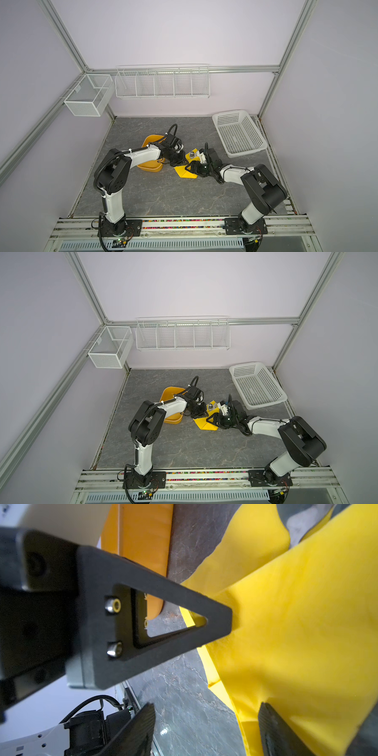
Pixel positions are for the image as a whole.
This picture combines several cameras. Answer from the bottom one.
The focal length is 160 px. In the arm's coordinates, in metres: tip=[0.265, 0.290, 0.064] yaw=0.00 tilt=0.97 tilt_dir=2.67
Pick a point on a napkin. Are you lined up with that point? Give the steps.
Napkin: at (322, 631)
Where the gripper would land if lowered straight down: (241, 693)
Error right in the picture ≈ 0.044 m
Error up in the picture ≈ 0.046 m
Picture right, in the arm's axes = (cos(yaw), sin(yaw)) = (cos(0.00), sin(0.00)) = (1.000, 0.000)
Picture up, in the arm's axes = (-sin(yaw), cos(yaw)) = (0.000, 1.000)
Move = error right * picture right + error up * picture up = 0.044 * (1.000, 0.000) + 0.046 * (0.000, 1.000) = (0.044, 0.046) m
Goal = tip + move = (0.265, 0.290) + (0.044, 0.046) = (0.309, 0.336) m
Length of the move = sqrt(0.044^2 + 0.046^2) = 0.064 m
Lined up (within 0.02 m)? 0.064 >= 0.02, so no
